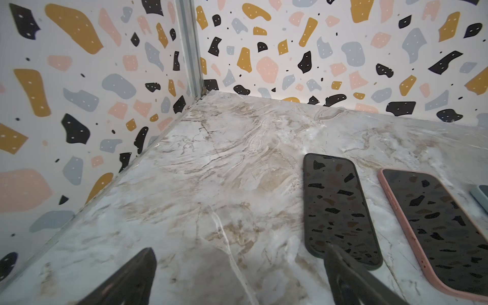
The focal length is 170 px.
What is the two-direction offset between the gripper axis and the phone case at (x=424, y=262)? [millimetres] right 184, then down 72
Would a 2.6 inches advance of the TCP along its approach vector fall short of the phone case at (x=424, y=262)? no
